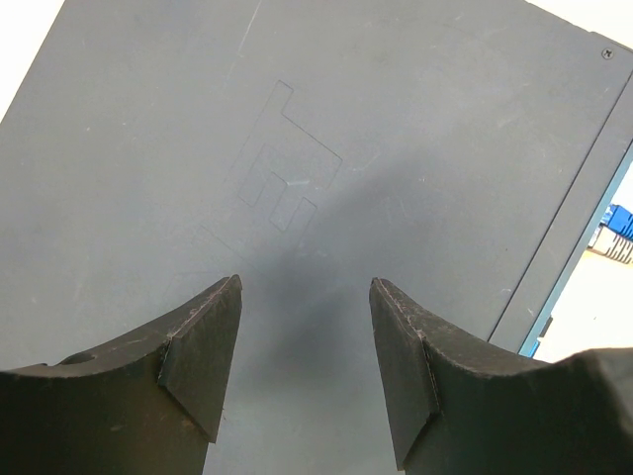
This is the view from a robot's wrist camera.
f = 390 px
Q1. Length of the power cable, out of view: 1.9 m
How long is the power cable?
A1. The power cable is 1.9 m long.

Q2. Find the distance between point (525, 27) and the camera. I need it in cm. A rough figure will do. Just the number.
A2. 19

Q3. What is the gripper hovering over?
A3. It is over a flat, dark grey panel with faint lines and scratches on it.

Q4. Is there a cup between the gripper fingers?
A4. No, there isn't.

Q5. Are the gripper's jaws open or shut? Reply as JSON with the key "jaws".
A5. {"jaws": "open"}

